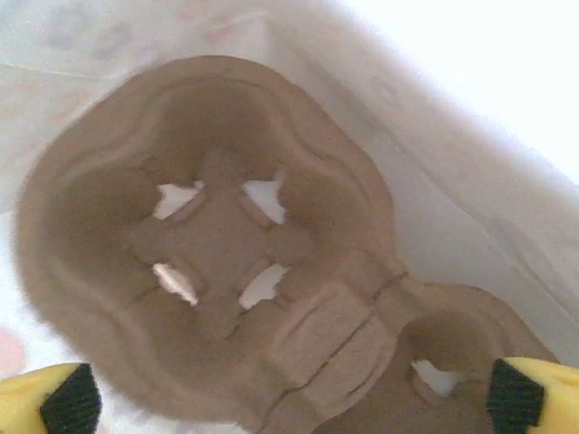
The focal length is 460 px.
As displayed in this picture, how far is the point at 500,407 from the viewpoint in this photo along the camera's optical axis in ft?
0.30

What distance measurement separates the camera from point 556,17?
0.577ft

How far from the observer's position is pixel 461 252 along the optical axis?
0.19 meters

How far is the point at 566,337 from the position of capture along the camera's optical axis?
0.19m

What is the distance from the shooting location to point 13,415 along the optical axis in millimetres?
69

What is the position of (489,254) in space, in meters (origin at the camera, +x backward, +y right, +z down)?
(-0.192, 0.084, 0.015)

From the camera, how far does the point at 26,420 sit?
71 mm

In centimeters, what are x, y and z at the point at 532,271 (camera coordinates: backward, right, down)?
(-19.2, 10.1, 2.3)

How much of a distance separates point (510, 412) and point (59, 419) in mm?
82

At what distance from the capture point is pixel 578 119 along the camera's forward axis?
17.7 cm

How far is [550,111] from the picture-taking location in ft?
0.59

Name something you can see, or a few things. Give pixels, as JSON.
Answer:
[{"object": "brown pulp cup carrier", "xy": [262, 302]}]
